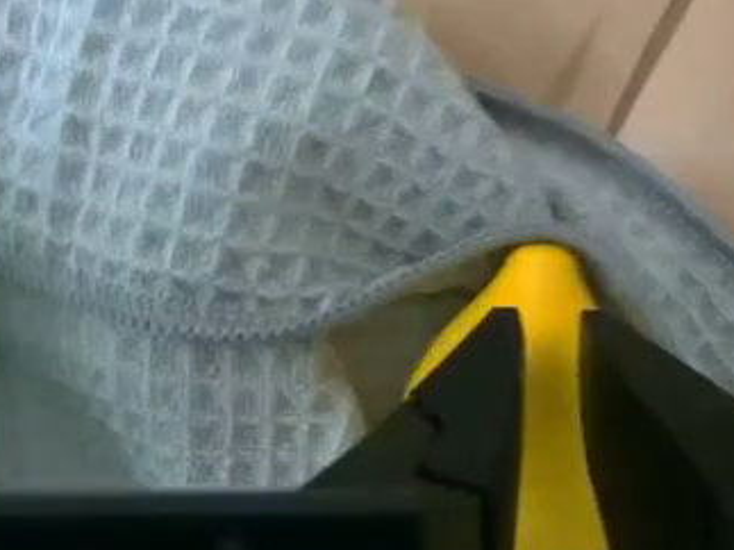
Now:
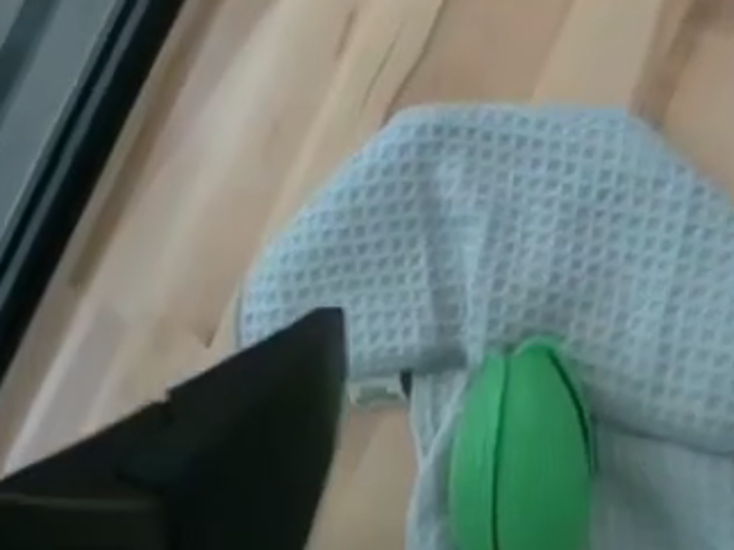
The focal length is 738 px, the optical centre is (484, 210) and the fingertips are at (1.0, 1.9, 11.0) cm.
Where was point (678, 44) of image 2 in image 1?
out of view
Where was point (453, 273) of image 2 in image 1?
out of view
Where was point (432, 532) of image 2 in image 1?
out of view
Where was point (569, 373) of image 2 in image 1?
out of view
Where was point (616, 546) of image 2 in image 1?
[29, 477]
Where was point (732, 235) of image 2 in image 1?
out of view
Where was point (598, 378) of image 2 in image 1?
out of view
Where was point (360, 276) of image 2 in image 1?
out of view
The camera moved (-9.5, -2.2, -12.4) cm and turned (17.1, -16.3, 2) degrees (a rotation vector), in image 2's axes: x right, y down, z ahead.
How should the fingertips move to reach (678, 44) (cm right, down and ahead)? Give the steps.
Match in image 1: out of view, so can't triangulate
Estimated depth ≈ 32.2 cm
Right of the camera = (x − centre x) × depth / focal length = (678 − 484) × 32.2 / 738 = 8.5 cm
Down from the camera = (y − centre y) × depth / focal length = (44 − 210) × 32.2 / 738 = -7.2 cm
Offset = (right, down, depth) − fingertips = (8.5, -7.2, 32.2) − (1.0, 1.9, 11.0) = (7.5, -9.1, 21.2) cm
Would closing now pinch that exact spot? no
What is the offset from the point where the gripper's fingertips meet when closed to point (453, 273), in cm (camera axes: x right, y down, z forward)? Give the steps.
Match in image 1: out of view, so can't triangulate
Estimated depth ≈ 30.1 cm
Right of the camera = (x − centre x) × depth / focal length = (453 − 484) × 30.1 / 738 = -1.3 cm
Down from the camera = (y − centre y) × depth / focal length = (273 − 210) × 30.1 / 738 = 2.6 cm
Offset = (right, down, depth) − fingertips = (-1.3, 2.6, 30.1) − (1.0, 1.9, 11.0) = (-2.3, 0.7, 19.1) cm
Would closing now pinch that exact spot? no
